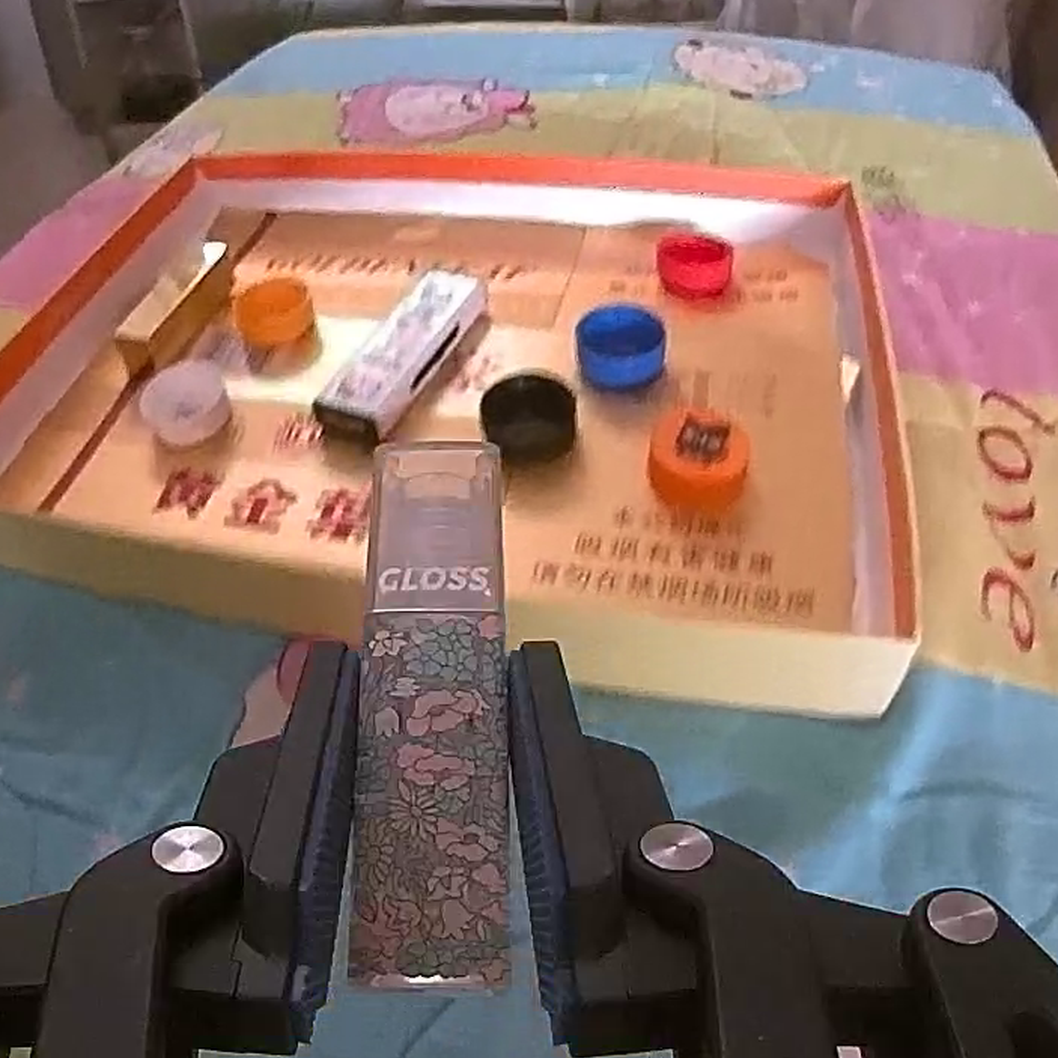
Query: Please identify which of the patterned lighter at pixel x=428, y=855 and the orange disc at pixel x=696, y=447 is nearest the camera.
Result: patterned lighter
Query: Do you know how wide the orange disc at pixel x=696, y=447 is, in inches? Leave out the unit.
Result: 1.1
